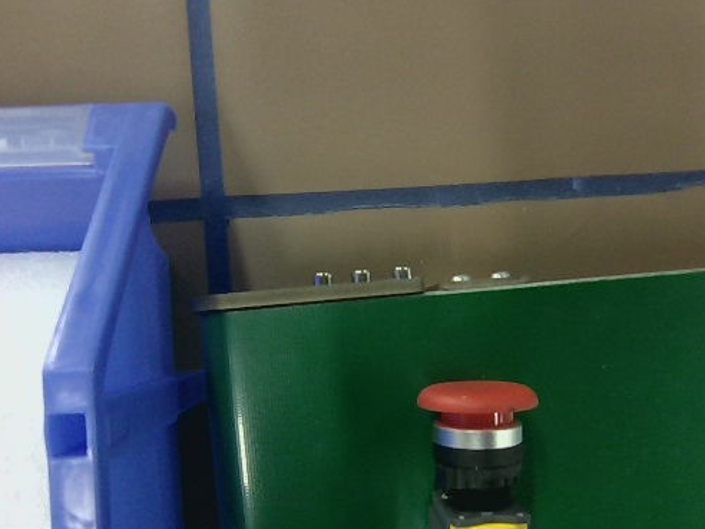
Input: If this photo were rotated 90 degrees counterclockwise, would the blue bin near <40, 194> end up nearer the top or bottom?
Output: bottom
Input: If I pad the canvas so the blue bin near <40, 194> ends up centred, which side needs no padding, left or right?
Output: right
